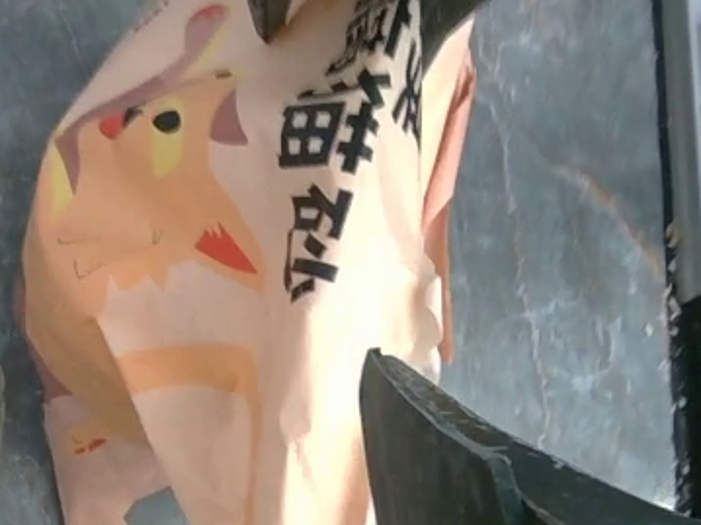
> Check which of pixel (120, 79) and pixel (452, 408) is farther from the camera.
pixel (120, 79)
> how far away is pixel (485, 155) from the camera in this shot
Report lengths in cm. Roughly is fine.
43
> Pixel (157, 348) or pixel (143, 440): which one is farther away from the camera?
pixel (143, 440)
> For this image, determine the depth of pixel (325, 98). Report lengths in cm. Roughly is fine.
21
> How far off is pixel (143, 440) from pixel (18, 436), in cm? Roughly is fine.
7
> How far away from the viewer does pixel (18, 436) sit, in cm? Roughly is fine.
30
